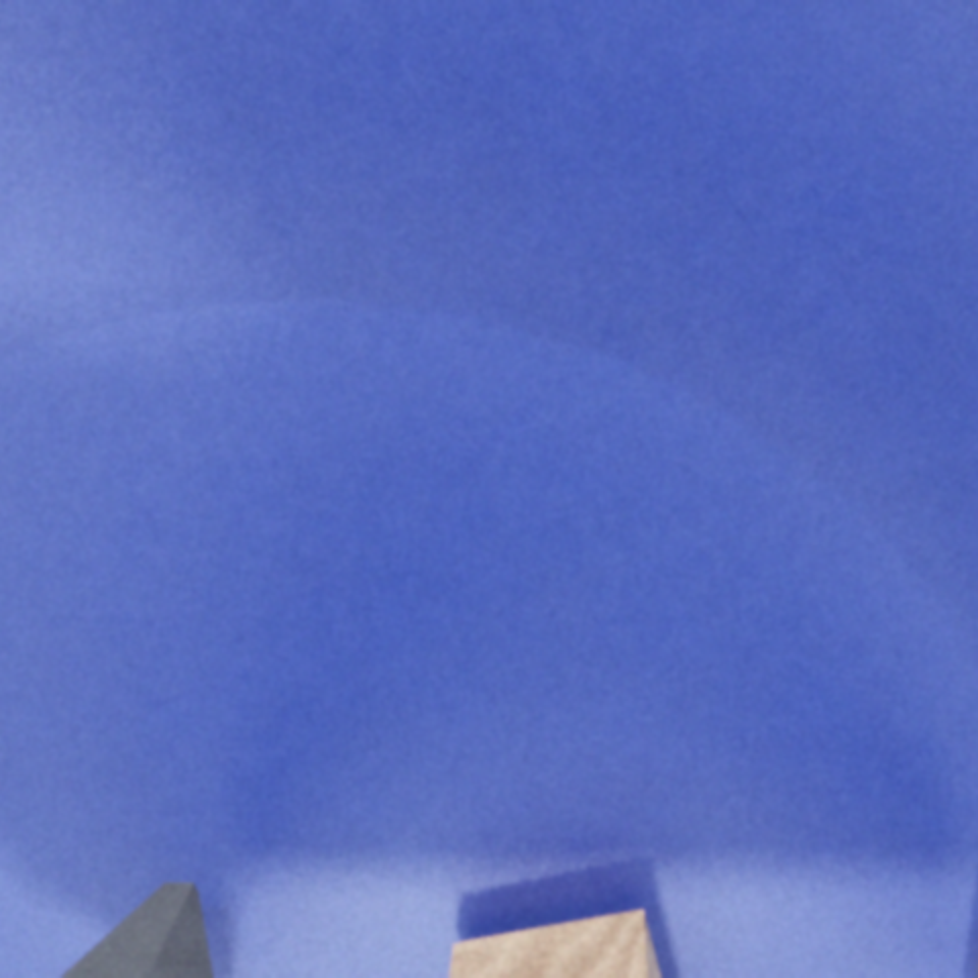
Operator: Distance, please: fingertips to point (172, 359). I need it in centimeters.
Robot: about 6.4 cm
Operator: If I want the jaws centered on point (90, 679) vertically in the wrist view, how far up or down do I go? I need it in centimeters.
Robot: 2.5 cm up
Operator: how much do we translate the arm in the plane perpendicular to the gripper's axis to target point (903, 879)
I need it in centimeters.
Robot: 2.9 cm right / 0.5 cm up
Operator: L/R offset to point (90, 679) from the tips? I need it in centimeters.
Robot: 4.4 cm left
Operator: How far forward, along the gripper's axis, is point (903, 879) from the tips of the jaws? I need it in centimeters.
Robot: about 0.5 cm
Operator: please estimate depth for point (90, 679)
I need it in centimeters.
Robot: about 11.0 cm
